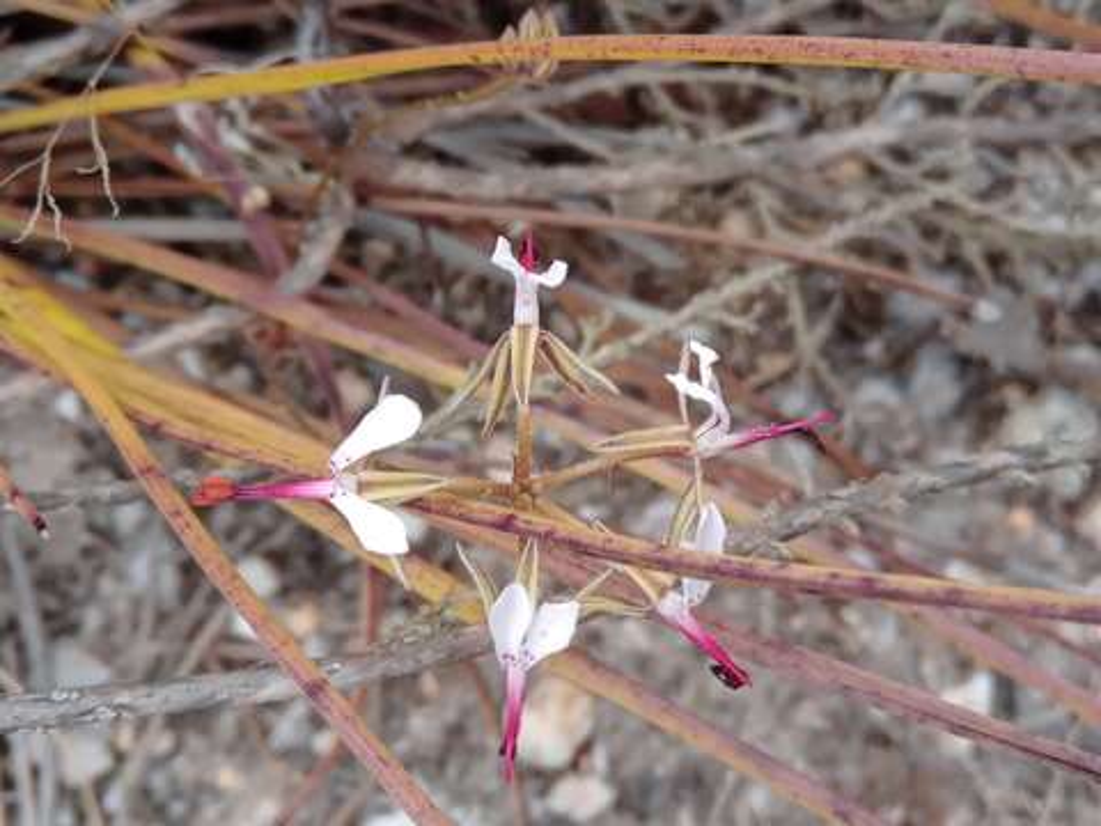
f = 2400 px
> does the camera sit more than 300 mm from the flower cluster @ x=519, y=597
no
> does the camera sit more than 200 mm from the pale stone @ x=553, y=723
yes
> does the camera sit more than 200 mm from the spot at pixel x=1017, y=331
yes
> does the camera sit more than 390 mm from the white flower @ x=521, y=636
no
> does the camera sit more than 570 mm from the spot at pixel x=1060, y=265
no
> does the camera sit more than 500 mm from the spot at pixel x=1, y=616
no
